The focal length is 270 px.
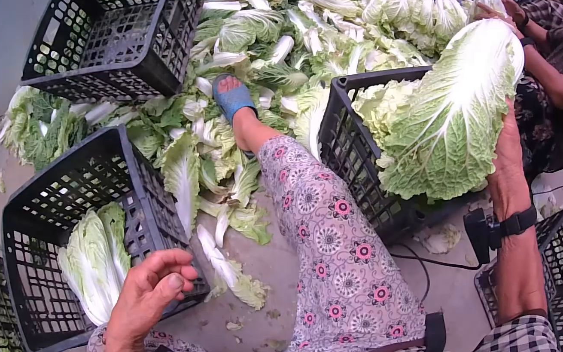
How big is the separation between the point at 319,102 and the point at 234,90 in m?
0.25

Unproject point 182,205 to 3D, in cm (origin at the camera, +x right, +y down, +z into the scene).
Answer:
(-25.4, 7.1, 63.8)

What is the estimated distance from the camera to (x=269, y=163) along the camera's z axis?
1.678ft

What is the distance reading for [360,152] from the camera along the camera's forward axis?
51.8 cm

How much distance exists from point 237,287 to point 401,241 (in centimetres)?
43.9

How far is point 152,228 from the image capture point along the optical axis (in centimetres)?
37.2

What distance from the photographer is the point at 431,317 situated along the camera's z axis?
12.62 inches

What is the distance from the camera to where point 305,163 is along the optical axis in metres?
0.44

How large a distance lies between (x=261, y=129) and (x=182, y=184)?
24.1 cm

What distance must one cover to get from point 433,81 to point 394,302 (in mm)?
304

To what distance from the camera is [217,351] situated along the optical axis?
0.51 m

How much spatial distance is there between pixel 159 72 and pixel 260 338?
65.0 cm

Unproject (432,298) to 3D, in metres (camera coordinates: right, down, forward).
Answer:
(0.411, 0.338, 0.586)

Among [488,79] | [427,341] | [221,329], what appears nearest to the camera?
[488,79]

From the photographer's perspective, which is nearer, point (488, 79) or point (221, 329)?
point (488, 79)

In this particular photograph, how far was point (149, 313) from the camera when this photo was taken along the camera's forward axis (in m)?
0.22

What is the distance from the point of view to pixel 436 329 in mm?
296

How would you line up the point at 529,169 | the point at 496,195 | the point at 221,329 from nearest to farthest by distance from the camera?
the point at 496,195, the point at 221,329, the point at 529,169

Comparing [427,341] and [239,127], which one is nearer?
[427,341]

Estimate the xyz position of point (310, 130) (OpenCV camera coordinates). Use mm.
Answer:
(80, -128, 728)

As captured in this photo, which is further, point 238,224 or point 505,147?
point 238,224

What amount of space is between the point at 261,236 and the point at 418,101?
0.48m

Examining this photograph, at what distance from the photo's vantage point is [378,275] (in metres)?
0.33
